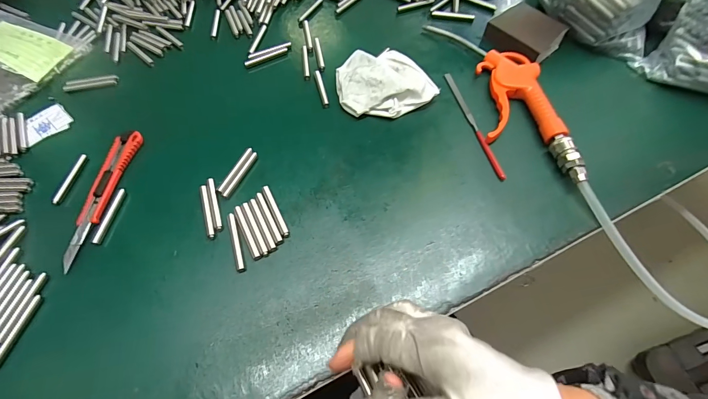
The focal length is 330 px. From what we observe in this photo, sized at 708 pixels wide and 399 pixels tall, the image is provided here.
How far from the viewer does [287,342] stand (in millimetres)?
271

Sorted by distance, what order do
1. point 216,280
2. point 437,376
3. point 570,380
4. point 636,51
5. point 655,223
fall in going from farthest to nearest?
point 655,223 → point 636,51 → point 216,280 → point 570,380 → point 437,376

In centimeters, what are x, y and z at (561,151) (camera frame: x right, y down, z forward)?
(21.3, -4.9, 34.0)

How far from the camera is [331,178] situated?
346 mm

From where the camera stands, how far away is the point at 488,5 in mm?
489

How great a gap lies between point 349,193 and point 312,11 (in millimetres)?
310

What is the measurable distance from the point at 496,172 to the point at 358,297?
0.19 m

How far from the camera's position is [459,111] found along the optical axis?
391 millimetres

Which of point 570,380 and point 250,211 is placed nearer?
point 570,380

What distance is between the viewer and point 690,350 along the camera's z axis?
90.3cm

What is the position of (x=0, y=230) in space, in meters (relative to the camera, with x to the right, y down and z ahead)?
(-0.339, 0.030, 0.319)

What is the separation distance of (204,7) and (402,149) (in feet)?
1.26

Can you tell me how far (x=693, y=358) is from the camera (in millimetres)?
897

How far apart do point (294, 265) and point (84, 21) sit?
1.596 feet

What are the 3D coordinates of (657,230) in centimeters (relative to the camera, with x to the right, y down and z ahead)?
(103.1, 10.7, 112.9)

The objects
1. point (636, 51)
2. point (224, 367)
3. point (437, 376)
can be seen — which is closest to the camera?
point (437, 376)

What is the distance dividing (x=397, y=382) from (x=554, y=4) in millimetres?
500

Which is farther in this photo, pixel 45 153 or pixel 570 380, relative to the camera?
pixel 45 153

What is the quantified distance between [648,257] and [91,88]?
63.97 inches

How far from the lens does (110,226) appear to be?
32.5 cm

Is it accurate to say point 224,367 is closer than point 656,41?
Yes

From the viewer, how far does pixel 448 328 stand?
0.21m

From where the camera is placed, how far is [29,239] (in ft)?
1.05
